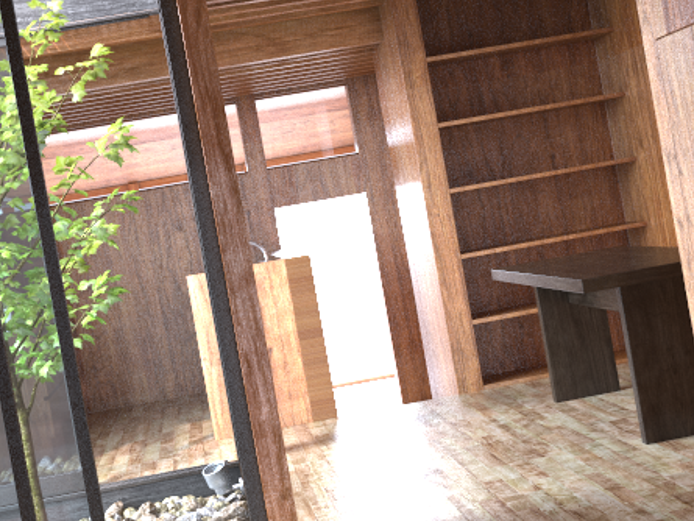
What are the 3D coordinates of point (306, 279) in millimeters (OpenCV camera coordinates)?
(-229, 108, 7793)

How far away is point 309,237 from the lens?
12.5 m

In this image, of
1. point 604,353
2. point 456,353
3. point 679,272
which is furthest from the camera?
point 456,353

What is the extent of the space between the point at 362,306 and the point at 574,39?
4.96m

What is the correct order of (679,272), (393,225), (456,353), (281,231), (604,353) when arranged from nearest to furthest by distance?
(679,272)
(604,353)
(456,353)
(393,225)
(281,231)

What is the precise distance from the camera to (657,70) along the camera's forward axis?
197 inches

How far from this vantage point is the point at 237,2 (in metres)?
7.10

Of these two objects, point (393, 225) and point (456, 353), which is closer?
point (456, 353)

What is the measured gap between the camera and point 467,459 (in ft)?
19.6

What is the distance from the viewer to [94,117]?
9938 mm

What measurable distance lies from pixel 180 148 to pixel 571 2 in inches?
130

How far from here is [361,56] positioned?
9.02 meters

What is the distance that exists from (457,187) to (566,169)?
0.64m

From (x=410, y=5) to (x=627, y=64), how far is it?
4.17 ft

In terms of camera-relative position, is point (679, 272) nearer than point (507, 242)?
Yes

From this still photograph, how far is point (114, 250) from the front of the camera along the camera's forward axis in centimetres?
1013

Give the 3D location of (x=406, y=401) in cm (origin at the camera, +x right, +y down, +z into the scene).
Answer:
(44, 105, 1038)

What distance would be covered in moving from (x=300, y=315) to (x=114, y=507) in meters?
1.63

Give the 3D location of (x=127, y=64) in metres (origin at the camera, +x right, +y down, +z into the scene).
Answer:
(-1.29, -1.15, 8.08)

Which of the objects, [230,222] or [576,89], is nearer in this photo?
[230,222]

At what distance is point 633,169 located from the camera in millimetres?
8046

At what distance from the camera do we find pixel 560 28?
8.30m

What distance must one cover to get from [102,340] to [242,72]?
257cm
